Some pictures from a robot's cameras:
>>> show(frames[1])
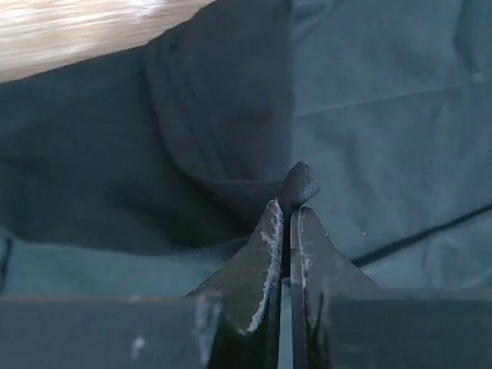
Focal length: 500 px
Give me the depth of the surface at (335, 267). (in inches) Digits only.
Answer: 3.7
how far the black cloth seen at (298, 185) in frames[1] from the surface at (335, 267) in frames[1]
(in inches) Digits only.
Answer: 2.1
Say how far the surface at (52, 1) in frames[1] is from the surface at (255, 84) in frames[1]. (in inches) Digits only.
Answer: 3.9
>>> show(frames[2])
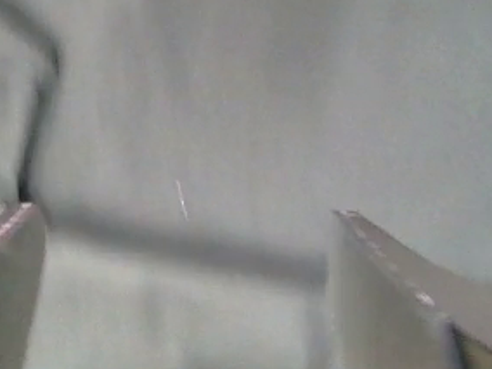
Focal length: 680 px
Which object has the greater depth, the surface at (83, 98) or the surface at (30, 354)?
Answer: surface at (30, 354)
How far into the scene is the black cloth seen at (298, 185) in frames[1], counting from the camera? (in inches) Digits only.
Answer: 5.7
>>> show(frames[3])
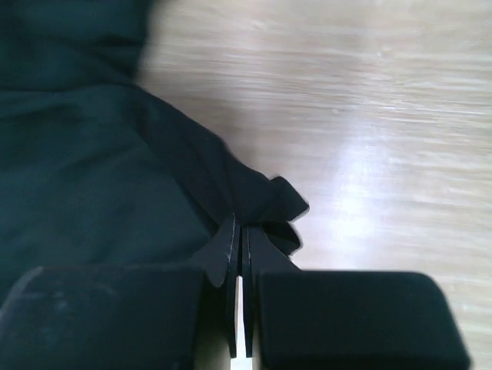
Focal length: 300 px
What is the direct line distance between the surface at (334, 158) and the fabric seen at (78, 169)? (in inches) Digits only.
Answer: 9.4
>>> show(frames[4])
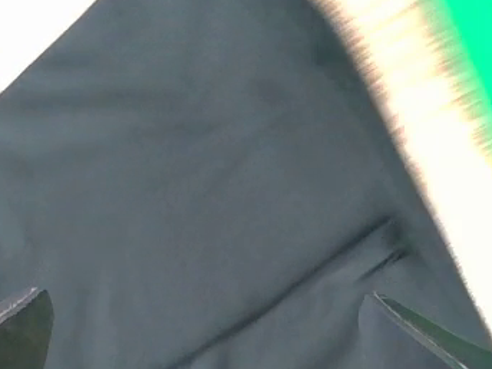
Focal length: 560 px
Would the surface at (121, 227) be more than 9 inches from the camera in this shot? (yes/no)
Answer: yes
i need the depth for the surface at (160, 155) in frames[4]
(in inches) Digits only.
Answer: 12.3
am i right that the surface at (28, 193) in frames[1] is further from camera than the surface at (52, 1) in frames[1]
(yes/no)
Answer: yes
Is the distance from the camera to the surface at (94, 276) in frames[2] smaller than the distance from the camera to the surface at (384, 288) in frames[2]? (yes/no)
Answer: no
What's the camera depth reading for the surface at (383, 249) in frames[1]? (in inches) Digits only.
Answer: 13.9
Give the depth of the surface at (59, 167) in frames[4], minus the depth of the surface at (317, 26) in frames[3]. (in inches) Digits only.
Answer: 4.0
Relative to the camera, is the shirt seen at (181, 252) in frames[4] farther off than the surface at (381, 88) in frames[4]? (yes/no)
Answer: yes
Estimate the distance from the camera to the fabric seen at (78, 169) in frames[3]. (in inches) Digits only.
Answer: 11.2
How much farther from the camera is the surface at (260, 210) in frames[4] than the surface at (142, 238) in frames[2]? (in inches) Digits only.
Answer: 2.0
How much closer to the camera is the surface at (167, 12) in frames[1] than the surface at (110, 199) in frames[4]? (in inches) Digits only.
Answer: 4.0
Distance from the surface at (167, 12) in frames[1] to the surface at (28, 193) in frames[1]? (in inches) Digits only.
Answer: 4.2
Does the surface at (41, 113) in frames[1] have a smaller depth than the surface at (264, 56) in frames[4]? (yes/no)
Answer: yes
